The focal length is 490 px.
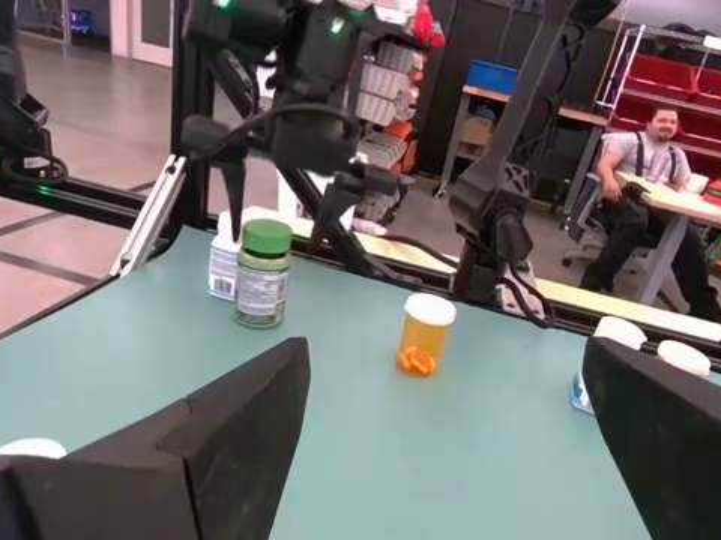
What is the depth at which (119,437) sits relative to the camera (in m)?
0.065

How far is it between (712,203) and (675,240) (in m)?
0.240

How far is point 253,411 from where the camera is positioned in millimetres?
77

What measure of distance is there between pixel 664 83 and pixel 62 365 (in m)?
4.261

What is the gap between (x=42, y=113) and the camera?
0.634 meters

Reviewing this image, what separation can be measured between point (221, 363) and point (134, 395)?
6.9 cm

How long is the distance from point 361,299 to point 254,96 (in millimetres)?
248

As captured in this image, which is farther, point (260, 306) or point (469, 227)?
point (469, 227)

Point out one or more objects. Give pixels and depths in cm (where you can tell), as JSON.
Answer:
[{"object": "small white-labelled bottle", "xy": [224, 258], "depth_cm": 48.5}, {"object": "person", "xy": [637, 171]}]

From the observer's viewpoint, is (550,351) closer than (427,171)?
Yes

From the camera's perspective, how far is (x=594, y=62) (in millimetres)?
3566

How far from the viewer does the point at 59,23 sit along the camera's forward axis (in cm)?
503.7

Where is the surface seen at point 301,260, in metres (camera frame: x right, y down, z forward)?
(-0.071, -0.012, 0.604)

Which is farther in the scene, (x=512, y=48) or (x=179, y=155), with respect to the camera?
(x=512, y=48)

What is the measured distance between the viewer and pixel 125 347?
1.344 feet

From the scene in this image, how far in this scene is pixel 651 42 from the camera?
3533mm

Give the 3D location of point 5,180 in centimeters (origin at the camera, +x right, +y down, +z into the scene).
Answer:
(-44.0, -11.1, 63.7)

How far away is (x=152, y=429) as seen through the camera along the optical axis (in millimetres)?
67
